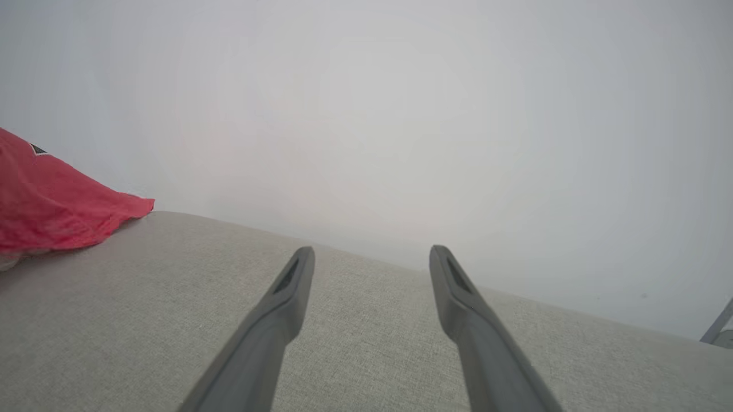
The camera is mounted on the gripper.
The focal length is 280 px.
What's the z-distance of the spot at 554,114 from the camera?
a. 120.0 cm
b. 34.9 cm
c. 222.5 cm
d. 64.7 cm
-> b
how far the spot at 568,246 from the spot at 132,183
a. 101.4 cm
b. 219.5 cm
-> a
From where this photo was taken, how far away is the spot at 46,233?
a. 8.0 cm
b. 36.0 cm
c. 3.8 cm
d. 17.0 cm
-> b
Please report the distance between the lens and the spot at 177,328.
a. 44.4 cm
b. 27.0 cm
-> b
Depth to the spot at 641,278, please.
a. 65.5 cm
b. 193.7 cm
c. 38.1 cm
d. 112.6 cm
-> c
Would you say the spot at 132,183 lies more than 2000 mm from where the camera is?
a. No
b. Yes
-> a
